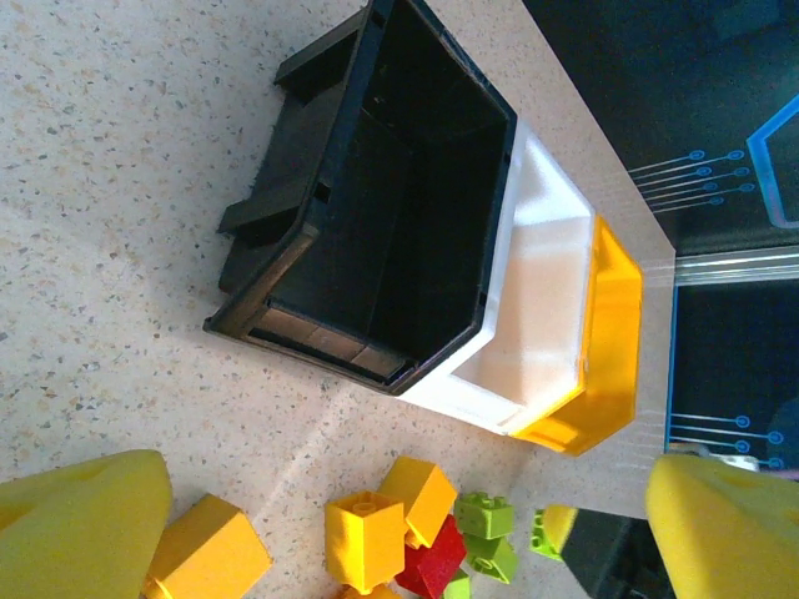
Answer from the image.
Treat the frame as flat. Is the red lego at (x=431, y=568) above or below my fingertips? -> below
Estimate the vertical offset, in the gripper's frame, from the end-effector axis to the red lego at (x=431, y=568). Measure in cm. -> down 20.2 centimeters
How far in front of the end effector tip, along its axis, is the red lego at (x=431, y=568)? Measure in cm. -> 11.7 centimeters
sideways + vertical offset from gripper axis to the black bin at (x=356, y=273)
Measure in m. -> left 0.031 meters, down 0.048 meters
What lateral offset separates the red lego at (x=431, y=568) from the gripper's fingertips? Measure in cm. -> right 1.6 centimeters
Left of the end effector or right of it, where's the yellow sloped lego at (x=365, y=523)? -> left
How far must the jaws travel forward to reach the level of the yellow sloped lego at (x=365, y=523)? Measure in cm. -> 10.4 centimeters
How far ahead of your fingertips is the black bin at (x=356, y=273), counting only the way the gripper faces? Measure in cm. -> 20.3 centimeters
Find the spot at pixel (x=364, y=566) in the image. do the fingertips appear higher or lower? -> higher
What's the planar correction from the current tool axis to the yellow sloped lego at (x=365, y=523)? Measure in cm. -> left 2.1 centimeters, down 14.7 centimeters
